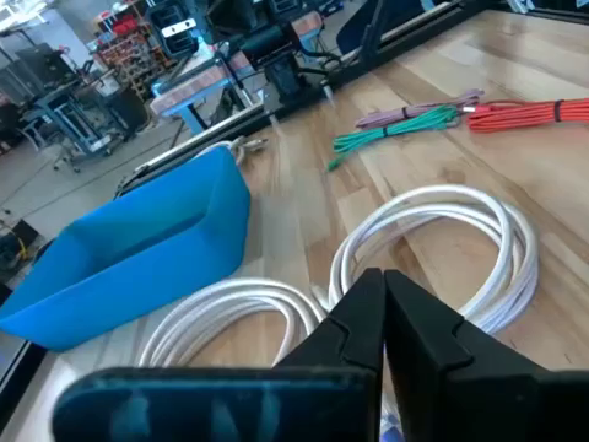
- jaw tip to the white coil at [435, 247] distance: 0.201 meters.
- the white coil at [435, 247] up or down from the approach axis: Down.
